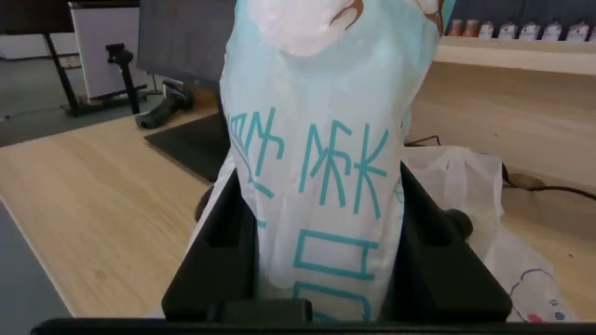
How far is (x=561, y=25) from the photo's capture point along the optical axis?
1406 mm

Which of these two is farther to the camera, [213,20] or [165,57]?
[165,57]

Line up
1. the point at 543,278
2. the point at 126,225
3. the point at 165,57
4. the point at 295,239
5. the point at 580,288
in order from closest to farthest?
1. the point at 295,239
2. the point at 543,278
3. the point at 580,288
4. the point at 126,225
5. the point at 165,57

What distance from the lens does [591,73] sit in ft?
0.892

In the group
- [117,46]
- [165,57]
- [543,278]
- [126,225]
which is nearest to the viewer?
[543,278]

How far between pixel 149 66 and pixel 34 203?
0.294 m

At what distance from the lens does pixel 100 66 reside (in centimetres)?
85.9

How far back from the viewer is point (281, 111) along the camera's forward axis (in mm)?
76

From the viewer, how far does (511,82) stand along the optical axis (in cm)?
37.7

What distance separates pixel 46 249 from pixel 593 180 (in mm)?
638

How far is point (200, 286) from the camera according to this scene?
0.067m

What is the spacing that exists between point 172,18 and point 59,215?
1.100 ft

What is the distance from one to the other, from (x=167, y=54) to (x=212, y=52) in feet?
0.463

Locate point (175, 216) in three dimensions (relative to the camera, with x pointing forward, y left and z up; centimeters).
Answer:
(36.9, 14.5, -5.8)

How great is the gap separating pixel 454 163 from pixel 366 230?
24.6cm

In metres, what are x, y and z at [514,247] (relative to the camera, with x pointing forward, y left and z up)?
(0.221, -0.160, -0.058)

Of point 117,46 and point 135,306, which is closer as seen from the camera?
point 135,306

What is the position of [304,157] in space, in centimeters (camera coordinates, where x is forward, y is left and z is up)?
(7.4, -0.2, 0.3)

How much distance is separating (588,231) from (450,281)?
0.363m

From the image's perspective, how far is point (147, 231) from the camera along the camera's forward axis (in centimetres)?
34.8

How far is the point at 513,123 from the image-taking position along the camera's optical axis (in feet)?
1.292

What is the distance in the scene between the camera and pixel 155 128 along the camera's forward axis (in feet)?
1.961

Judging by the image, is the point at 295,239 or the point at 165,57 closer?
the point at 295,239
